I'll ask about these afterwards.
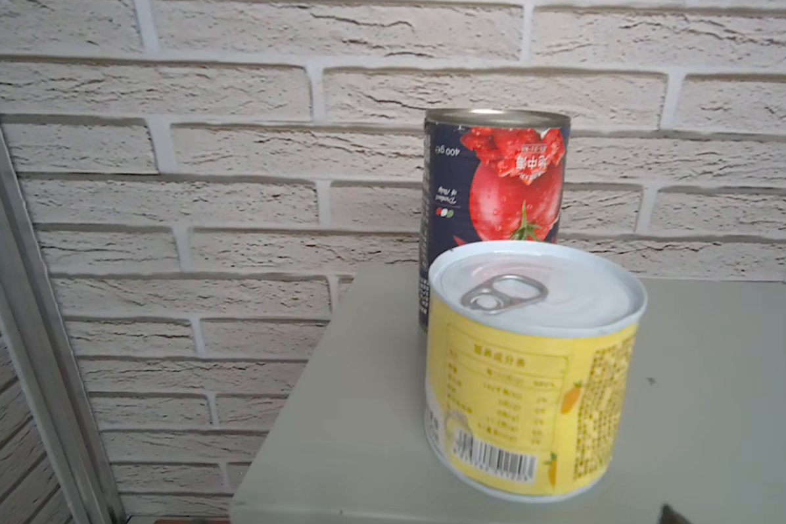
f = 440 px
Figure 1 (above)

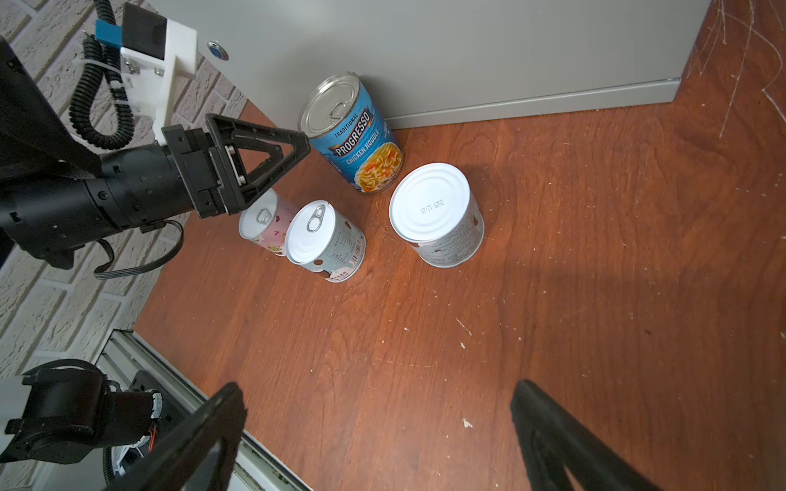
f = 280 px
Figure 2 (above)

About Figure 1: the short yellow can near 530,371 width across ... 0.068 m
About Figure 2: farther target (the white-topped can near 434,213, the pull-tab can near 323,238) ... the pull-tab can
